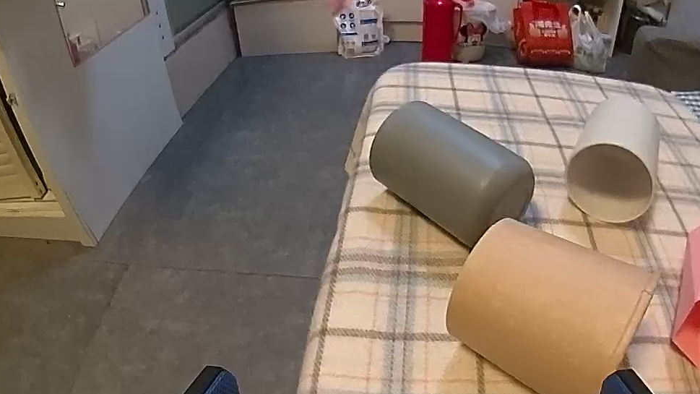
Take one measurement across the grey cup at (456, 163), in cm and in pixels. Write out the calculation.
True size: about 6.8 cm
Edges: (420, 214), (479, 132)
Size in the image = sqrt((479 - 420)^2 + (214 - 132)^2) = 101 px
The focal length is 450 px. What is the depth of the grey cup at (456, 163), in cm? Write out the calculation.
Distance = focal length * true size / size in the image = 450 * 6.8 / 101 = 30.3 cm
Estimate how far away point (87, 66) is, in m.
0.860
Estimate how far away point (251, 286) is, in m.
0.920
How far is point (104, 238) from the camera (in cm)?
101.2
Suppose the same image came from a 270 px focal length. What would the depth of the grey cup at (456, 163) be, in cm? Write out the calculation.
Distance = focal length * true size / size in the image = 270 * 6.8 / 101 = 18.2 cm
